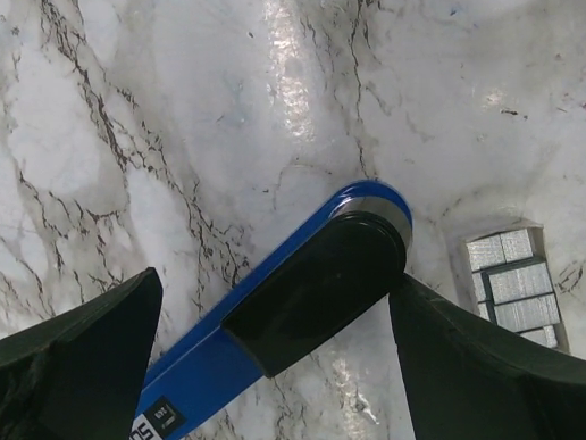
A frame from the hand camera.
Input: Range to the spot at pixel <425, 358>?
Output: 4.4 inches.
Input: How far off is the spot at pixel <555, 296> from whoever took this picture?
Output: 6.6 inches.
Input: which of the staples at <513, 290> and the blue stapler at <266, 332> does the camera see from farther away
Output: The staples.
Input: camera to the spot at pixel <15, 375> distance pls
Output: 2.8 inches.
Input: What's the camera depth reading for the spot at pixel <175, 222>?
Output: 7.8 inches.
Input: Is distance camera to the spot at pixel <242, 401> smaller than 10 inches? (yes/no)
Output: Yes.
Input: Please tell me the depth of the spot at pixel <166, 218> as seen from the camera.
Output: 7.8 inches.
